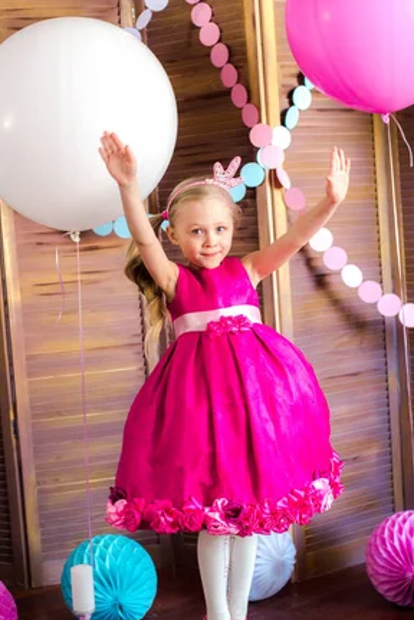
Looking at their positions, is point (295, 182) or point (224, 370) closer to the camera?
point (224, 370)

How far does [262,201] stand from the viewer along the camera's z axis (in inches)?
122

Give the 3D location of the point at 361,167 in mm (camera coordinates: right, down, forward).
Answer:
(448, -414, 3283)

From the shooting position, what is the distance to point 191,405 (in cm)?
229

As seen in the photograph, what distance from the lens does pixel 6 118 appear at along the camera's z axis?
7.64 feet

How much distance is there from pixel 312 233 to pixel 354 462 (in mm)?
1028

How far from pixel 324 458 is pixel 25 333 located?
118 cm

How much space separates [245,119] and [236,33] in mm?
240

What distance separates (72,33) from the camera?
236cm

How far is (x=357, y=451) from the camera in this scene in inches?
129

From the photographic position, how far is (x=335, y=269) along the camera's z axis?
321cm

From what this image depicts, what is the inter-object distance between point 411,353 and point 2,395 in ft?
3.96

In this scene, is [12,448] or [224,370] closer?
[224,370]

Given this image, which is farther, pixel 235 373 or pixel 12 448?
pixel 12 448

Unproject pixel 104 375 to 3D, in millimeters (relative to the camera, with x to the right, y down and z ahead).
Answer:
(-302, 192, 3326)

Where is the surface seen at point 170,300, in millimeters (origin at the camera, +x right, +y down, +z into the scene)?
(-79, -20, 2450)

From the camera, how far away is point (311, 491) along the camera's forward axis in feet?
7.60

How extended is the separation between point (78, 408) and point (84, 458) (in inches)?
5.8

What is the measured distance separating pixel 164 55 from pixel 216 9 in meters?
0.21

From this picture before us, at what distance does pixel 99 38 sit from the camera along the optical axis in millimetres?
2372

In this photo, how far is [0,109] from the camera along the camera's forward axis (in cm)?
234
